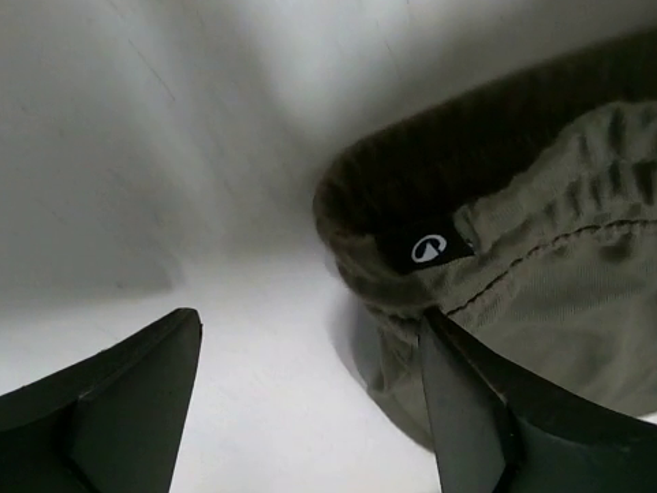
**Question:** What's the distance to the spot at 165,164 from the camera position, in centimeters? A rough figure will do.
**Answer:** 13 cm

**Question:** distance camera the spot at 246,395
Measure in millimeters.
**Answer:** 223 mm

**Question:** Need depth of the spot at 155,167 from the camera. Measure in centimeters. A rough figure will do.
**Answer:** 13 cm

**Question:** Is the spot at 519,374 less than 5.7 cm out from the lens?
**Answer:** no

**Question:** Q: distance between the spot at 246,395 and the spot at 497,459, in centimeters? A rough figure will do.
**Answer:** 16 cm

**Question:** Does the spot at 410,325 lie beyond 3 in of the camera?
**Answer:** yes

